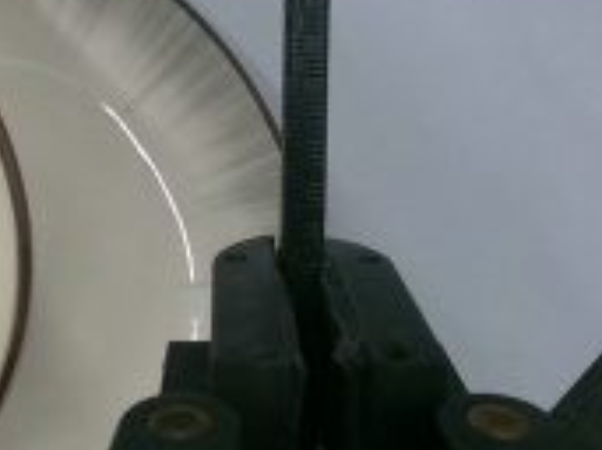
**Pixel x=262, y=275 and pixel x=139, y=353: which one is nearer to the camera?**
Pixel x=262, y=275

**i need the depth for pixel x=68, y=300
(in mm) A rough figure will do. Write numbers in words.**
One hundred eighty-four millimetres

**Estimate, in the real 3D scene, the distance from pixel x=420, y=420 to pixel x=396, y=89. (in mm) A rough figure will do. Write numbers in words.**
One hundred fifty-six millimetres

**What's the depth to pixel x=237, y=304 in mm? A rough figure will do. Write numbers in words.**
Eighty-five millimetres

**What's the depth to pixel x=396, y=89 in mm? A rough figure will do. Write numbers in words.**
Two hundred twenty millimetres

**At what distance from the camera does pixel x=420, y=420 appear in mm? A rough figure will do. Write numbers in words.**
Seventy-five millimetres

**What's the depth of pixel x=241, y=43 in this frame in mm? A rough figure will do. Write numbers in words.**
Two hundred six millimetres

